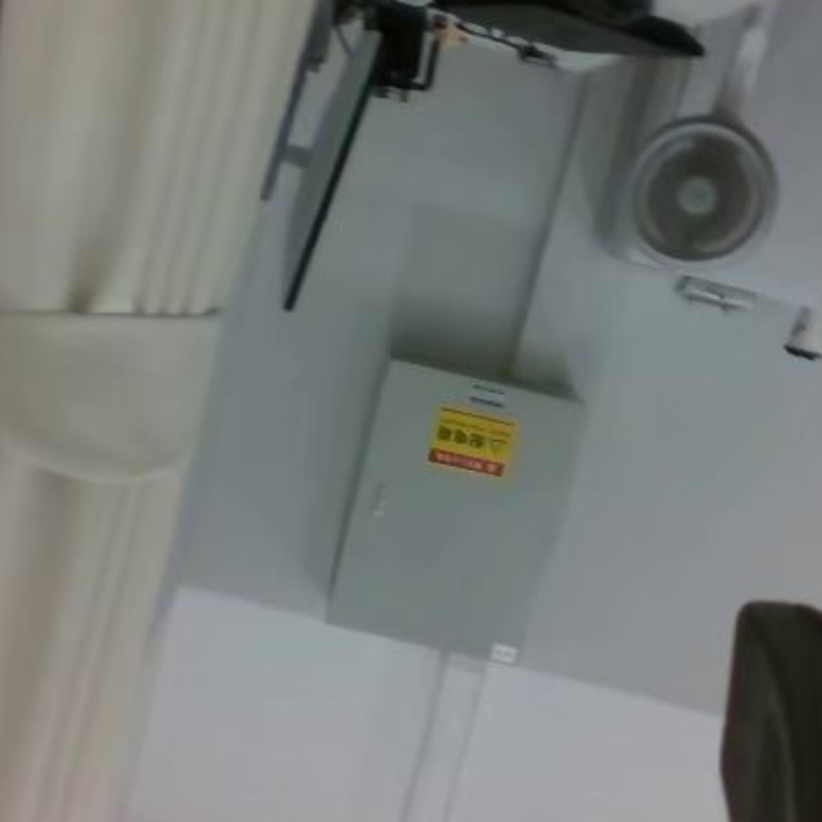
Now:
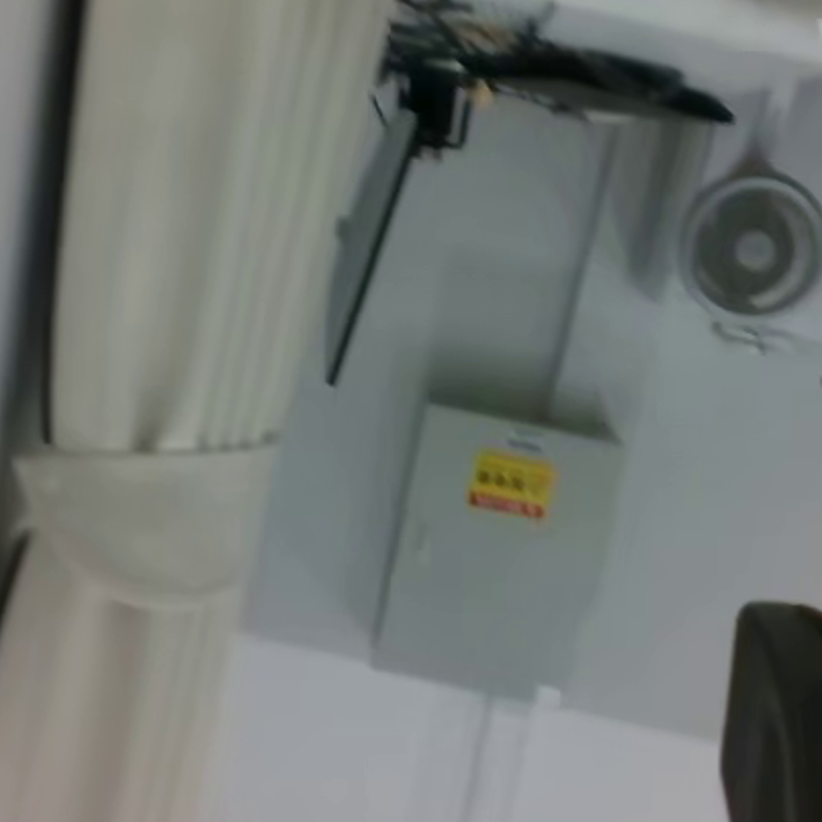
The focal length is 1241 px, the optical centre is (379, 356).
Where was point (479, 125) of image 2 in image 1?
[446, 68]
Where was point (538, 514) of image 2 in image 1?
[498, 472]
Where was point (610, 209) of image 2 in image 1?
[577, 166]
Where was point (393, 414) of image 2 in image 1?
[354, 369]
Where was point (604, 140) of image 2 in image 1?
[574, 93]
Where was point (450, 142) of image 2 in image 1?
[417, 83]
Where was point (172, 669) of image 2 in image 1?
[105, 546]
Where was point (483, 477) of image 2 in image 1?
[444, 433]
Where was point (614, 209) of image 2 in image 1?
[581, 166]
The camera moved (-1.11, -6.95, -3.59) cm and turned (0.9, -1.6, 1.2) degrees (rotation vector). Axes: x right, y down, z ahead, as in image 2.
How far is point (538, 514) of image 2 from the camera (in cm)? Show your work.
Match in image 1: (498, 472)
Lens distortion: small
With the camera's turn undone = (498, 472) rotated by (-0.9, 1.6, -1.2) degrees = (536, 489)
Shift in y = 489 − 514 = -25 px
Pixels from centre = 489 − 356 = 133 px
Depth = (focal length × move down − pixels from centre × move ahead) ÷ shift = (1241 × (-6.95) − 133 × (-3.59)) ÷ (-25) = (-8624.95 − (-477.47)) ÷ (-25) = -8147.48 ÷ (-25) = 325.9 cm
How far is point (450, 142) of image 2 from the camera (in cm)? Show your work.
Match in image 1: (417, 83)
Lens distortion: small
With the camera's turn undone = (417, 83) rotated by (-0.9, 1.6, -1.2) degrees = (446, 102)
Shift in y = 102 − 142 = -40 px
Pixels from centre = 102 − 356 = -254 px
Depth = (focal length × move down − pixels from centre × move ahead) ÷ shift = (1241 × (-6.95) − (-254) × (-3.59)) ÷ (-40) = (-8624.95 − 911.86) ÷ (-40) = -9536.81 ÷ (-40) = 238.4 cm
